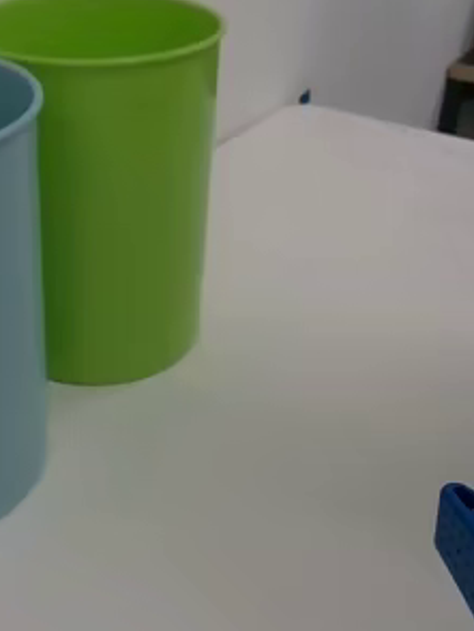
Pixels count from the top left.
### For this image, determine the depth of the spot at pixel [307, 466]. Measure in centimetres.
51.8 centimetres

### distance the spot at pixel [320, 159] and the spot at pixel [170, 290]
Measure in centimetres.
40.3 centimetres

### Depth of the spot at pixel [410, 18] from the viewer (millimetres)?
1297 millimetres

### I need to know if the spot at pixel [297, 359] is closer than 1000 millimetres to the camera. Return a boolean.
true

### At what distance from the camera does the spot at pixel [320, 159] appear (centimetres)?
90.3 centimetres

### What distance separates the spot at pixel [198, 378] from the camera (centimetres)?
58.1 centimetres

